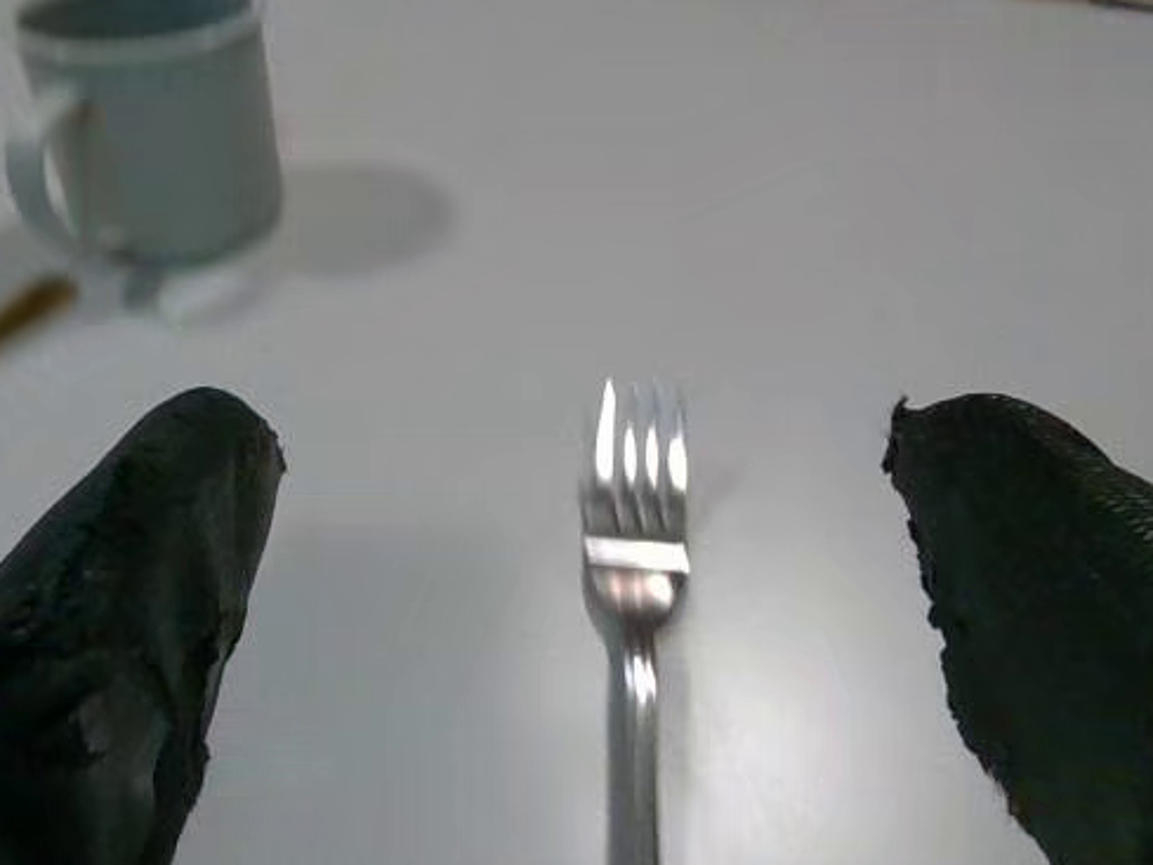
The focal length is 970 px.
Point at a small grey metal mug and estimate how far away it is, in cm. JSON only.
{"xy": [147, 69], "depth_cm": 29.4}
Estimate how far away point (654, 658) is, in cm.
21.8
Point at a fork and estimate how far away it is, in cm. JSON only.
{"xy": [633, 493], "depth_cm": 25.1}
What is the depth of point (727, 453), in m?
0.271
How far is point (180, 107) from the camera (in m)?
0.305
